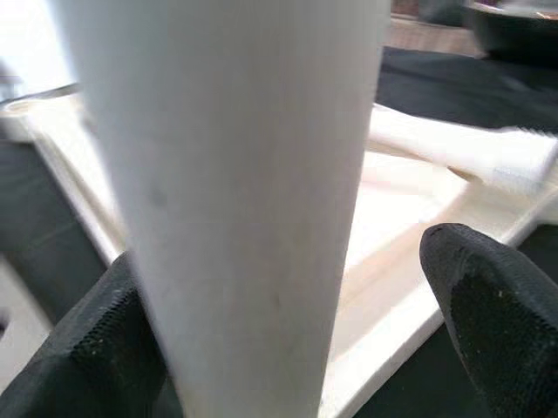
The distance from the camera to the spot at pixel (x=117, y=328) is 6.1 centimetres.
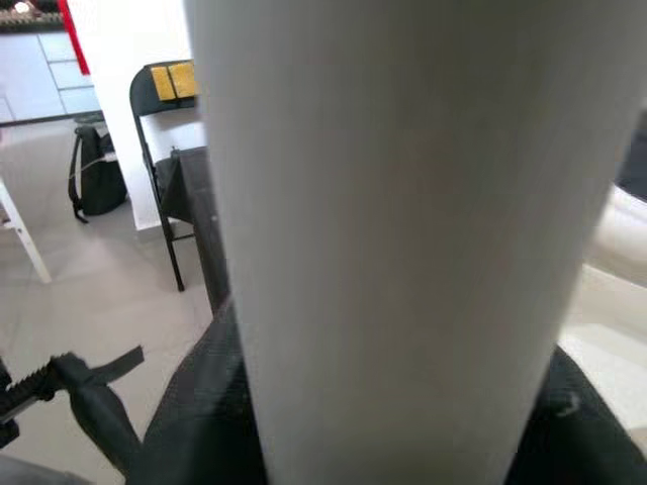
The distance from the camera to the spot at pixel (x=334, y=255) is 5.2 centimetres.
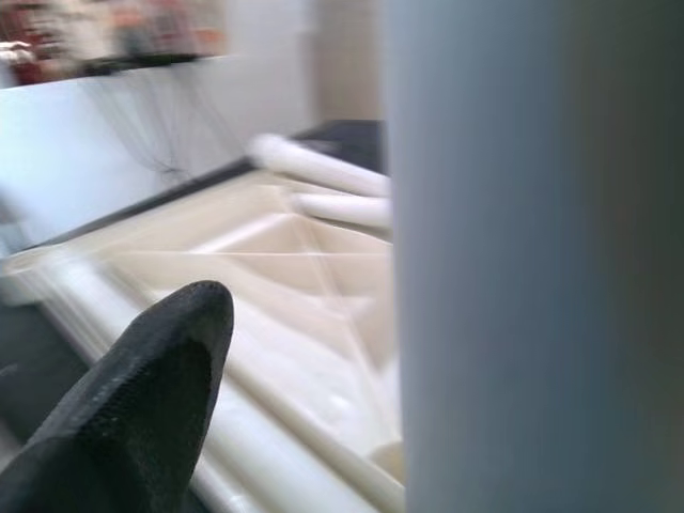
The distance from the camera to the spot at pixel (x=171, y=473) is 6.5 centimetres.
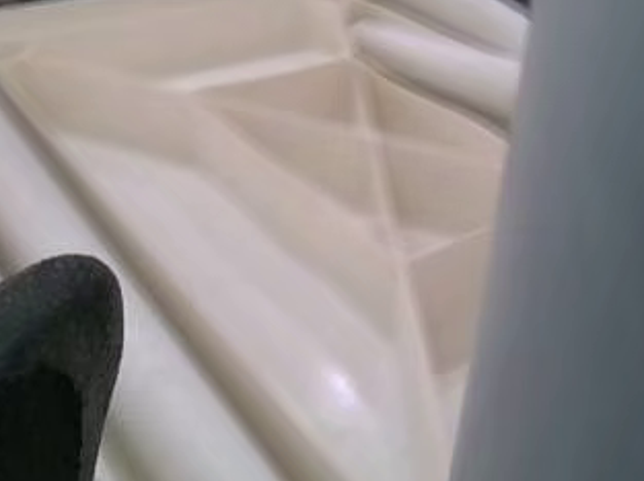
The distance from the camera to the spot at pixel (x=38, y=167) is 28.5 centimetres.
